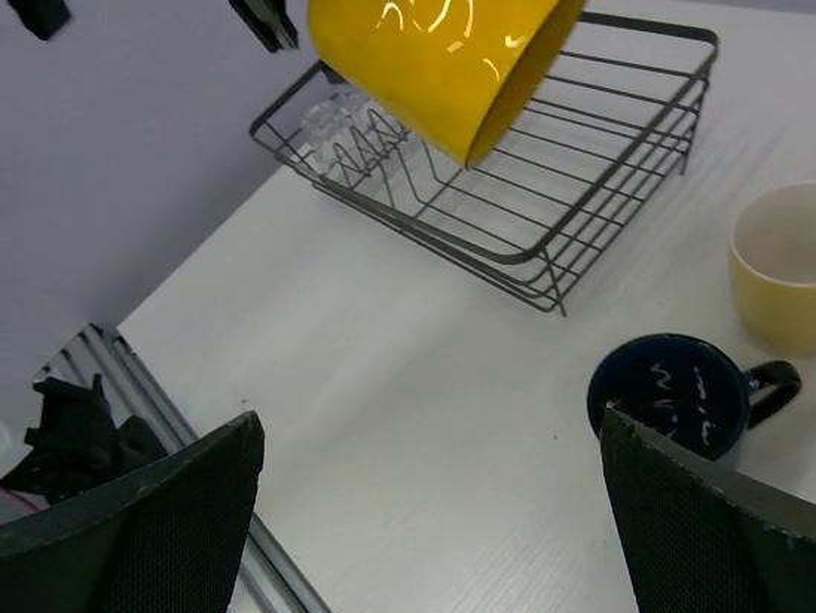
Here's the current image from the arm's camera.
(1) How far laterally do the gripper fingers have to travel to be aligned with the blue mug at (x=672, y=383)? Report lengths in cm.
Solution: Maybe 15.6 centimetres right.
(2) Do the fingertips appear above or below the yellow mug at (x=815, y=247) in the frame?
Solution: In the frame, the fingertips are below the yellow mug at (x=815, y=247).
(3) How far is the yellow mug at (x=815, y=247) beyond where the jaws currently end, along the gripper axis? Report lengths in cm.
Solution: Roughly 20.4 centimetres.
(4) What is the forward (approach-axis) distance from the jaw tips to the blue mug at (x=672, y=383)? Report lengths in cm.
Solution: 14.4 centimetres or so.
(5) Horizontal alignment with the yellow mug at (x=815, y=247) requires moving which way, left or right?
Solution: Confirmed: right.
